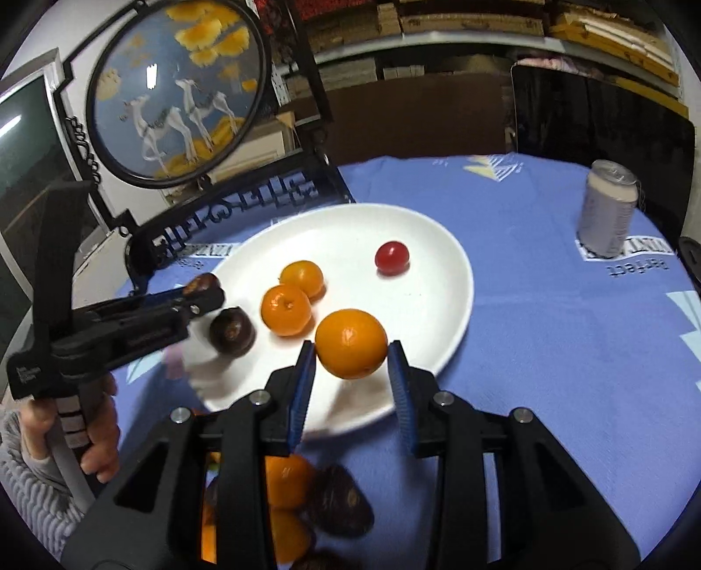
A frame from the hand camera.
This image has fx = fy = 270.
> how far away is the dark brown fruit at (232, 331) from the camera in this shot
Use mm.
~206 mm
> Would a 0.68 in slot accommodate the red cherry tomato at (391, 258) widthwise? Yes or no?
no
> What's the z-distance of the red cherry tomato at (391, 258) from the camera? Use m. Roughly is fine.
~0.23 m
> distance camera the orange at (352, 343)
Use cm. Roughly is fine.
~11 cm
